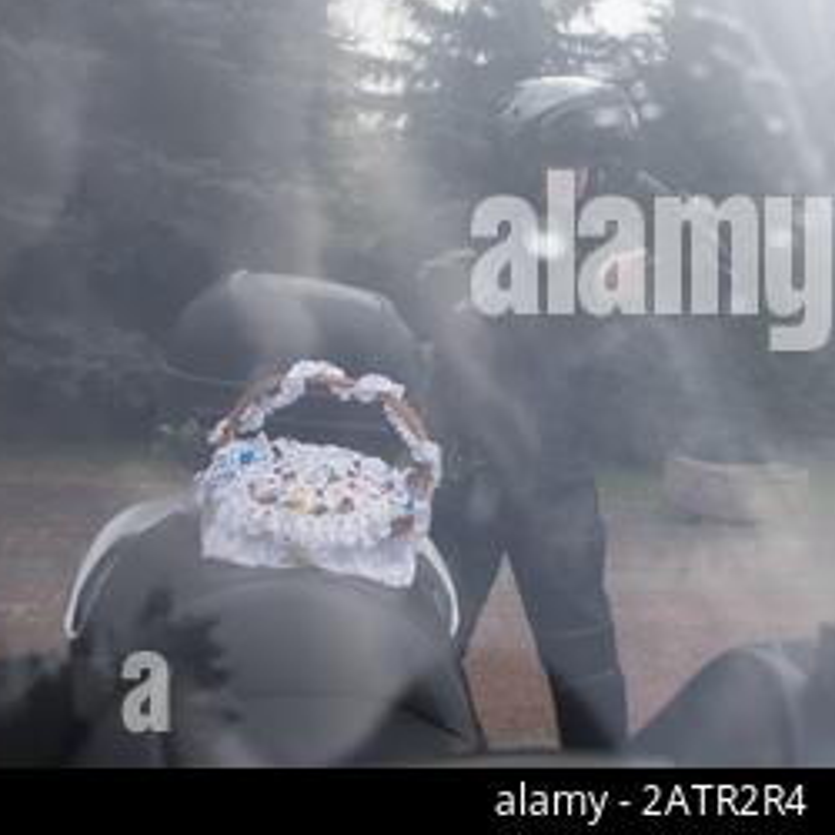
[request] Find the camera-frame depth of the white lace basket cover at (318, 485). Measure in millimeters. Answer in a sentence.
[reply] In camera coordinates, the white lace basket cover at (318, 485) has a depth of 1715 mm.
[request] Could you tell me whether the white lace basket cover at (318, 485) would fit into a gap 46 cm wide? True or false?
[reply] True.
